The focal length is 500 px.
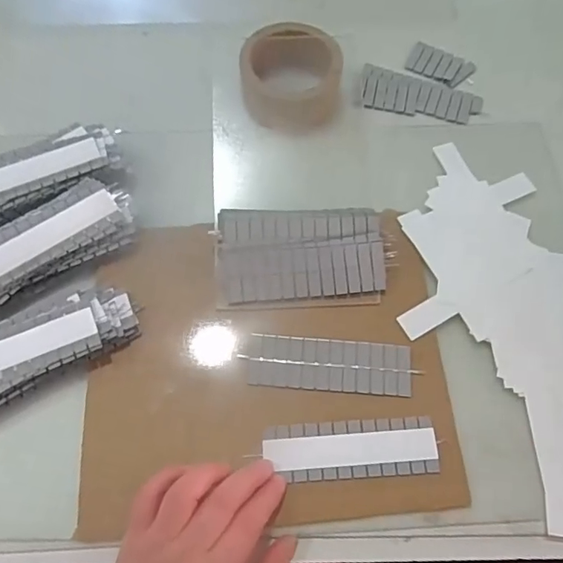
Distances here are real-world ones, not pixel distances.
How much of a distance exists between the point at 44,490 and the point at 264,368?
17.8 cm

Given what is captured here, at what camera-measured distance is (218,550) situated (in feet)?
1.01

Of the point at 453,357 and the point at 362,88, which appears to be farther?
the point at 362,88

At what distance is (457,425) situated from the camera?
0.38 metres

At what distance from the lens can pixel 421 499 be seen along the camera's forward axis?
13.99 inches

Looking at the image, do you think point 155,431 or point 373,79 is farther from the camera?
point 373,79

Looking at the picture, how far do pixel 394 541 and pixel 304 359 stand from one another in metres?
0.14

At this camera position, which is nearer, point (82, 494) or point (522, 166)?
point (82, 494)

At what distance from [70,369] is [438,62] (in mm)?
462

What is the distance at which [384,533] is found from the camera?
0.35m

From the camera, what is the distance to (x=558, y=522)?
352 millimetres

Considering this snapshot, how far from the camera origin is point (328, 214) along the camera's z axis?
0.41m

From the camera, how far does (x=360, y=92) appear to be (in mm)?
506

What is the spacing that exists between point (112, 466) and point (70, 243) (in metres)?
0.17

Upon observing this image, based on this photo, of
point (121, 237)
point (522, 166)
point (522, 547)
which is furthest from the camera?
point (522, 166)

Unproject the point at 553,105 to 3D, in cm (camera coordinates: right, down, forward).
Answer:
(27.8, -18.0, 51.4)

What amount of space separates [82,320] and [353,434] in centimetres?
21.8

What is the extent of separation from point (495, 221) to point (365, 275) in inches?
5.32

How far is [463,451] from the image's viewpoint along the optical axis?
37.2 centimetres

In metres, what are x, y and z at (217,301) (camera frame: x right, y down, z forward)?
(-0.051, 0.016, 0.402)

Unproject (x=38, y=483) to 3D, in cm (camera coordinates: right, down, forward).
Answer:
(-17.3, 14.3, 35.7)

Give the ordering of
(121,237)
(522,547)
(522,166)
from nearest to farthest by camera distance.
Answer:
(522,547)
(121,237)
(522,166)

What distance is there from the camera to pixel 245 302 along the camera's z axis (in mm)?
403
